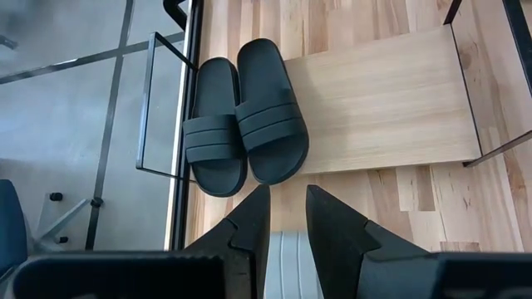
Measure the width of the black slide located at (274, 133) from the image.
(1) 4 in
(2) 2 in
1
Give the depth of the strap located at (213, 144) relative to the camera.
(1) 8 in
(2) 16 in
(3) 31 in
2
